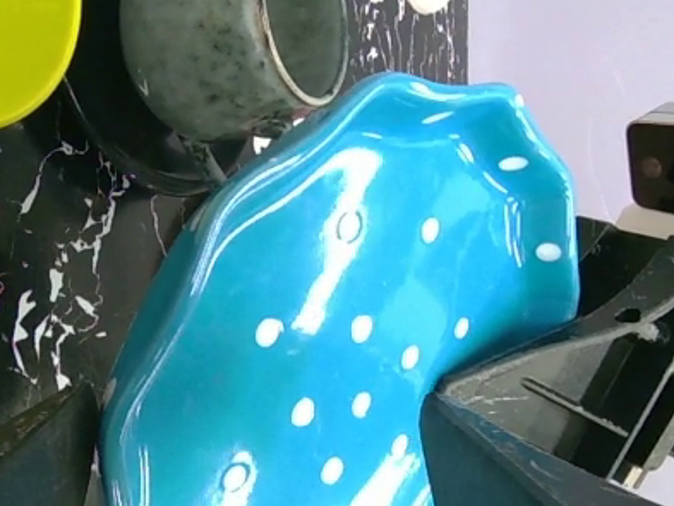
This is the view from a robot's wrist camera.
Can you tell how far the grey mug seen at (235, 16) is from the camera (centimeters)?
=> 26.9
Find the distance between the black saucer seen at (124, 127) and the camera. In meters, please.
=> 0.302
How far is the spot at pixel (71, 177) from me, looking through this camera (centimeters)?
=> 29.4
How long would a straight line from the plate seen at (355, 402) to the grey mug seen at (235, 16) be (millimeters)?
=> 161
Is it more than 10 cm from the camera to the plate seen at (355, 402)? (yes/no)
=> yes
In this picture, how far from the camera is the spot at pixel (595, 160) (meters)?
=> 0.802
